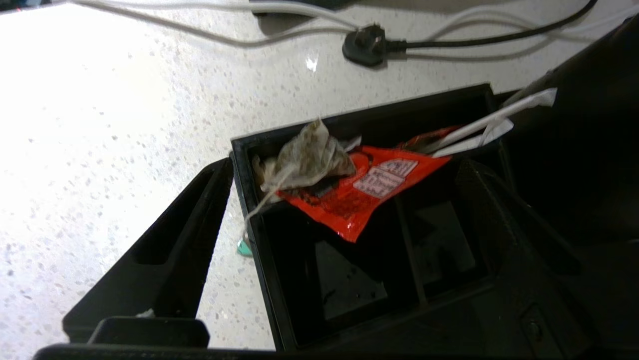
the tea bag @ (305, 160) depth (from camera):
155 millimeters
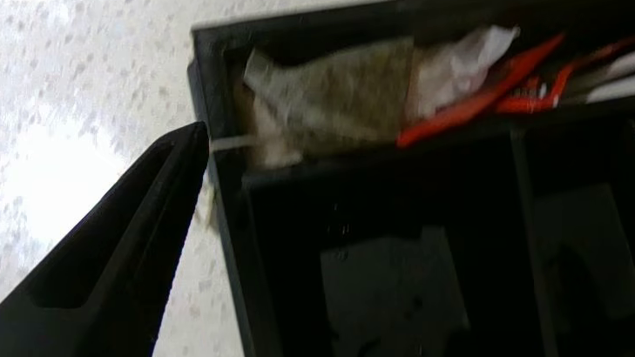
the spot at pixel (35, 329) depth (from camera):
77 millimeters
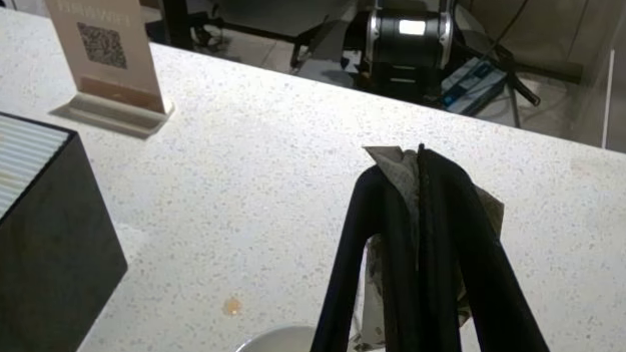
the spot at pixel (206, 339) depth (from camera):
495 millimeters
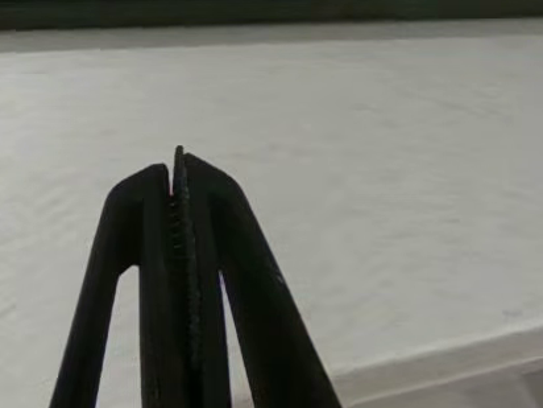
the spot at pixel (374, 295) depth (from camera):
323 millimeters
